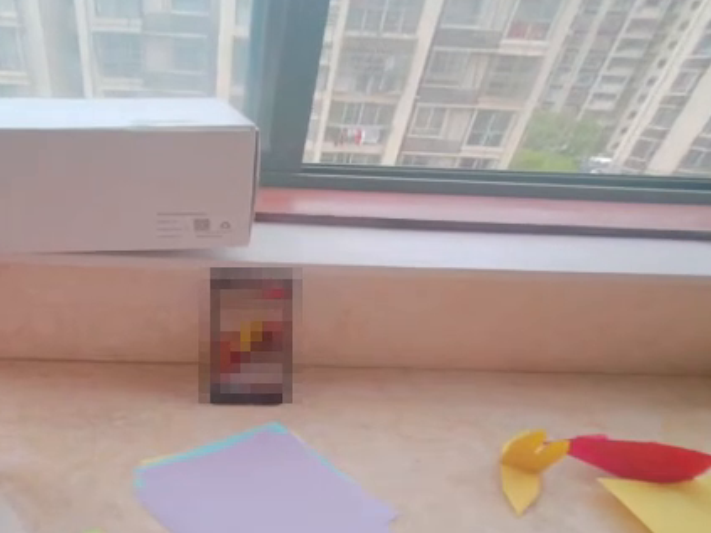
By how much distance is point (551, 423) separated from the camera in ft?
1.802

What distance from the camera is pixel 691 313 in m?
0.652

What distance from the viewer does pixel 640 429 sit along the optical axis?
1.832 feet

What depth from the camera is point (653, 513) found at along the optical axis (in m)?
0.434

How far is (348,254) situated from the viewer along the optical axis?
0.559 metres

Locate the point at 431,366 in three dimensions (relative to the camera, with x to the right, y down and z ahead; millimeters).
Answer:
(81, 154, 624)

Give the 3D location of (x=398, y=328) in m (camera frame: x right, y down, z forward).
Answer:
(0.041, 0.091, 0.588)

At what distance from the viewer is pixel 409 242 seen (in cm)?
60.4

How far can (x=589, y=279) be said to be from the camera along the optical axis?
607mm

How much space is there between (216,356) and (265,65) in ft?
1.489

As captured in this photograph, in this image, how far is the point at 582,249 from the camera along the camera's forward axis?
0.638 metres

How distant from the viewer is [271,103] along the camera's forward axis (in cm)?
68.9

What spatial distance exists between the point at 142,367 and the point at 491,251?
39.6 centimetres

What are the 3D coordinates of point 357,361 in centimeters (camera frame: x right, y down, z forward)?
(0.0, 14.4, 60.3)
